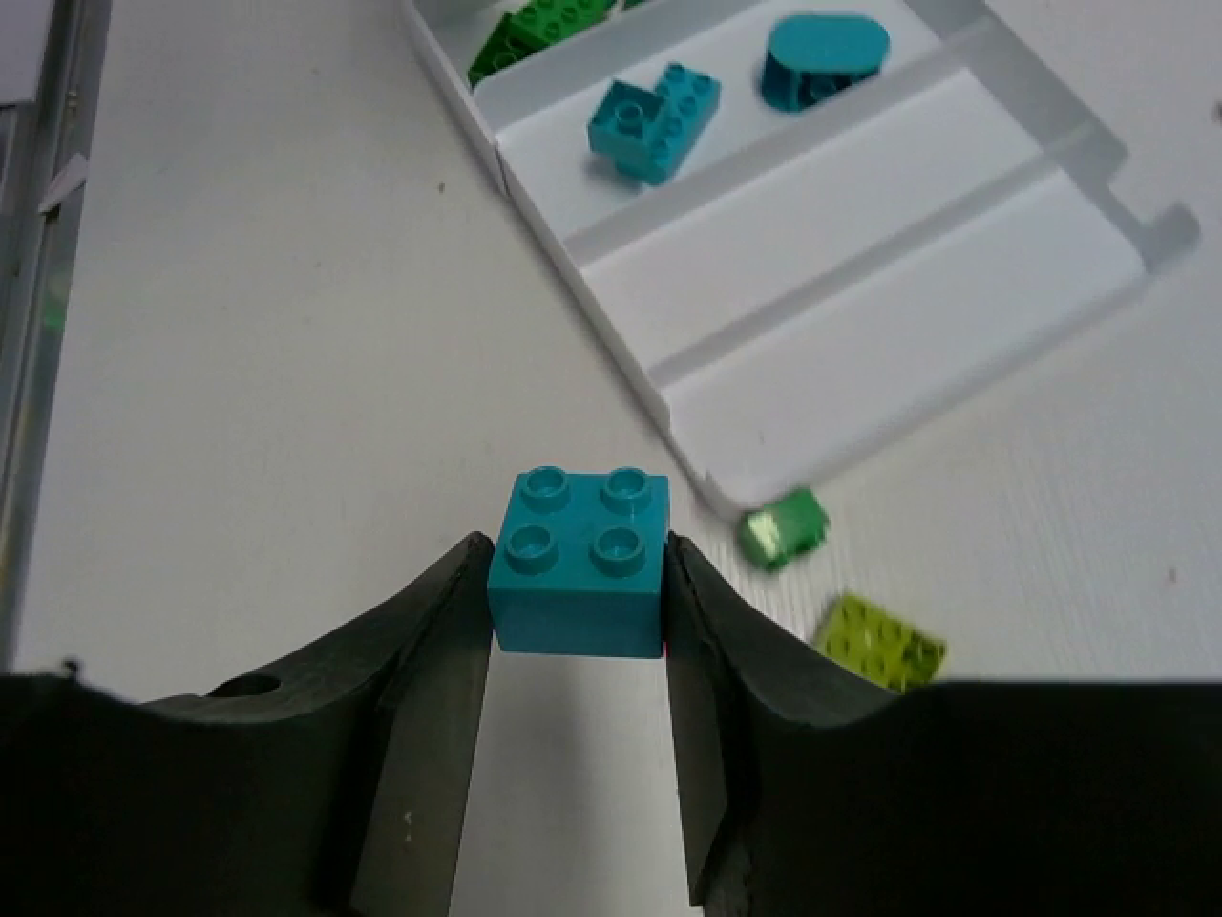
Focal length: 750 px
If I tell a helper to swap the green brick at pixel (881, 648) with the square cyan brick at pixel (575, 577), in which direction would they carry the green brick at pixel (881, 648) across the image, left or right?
left
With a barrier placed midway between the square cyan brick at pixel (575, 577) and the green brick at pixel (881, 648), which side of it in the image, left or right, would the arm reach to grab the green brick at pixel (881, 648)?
right
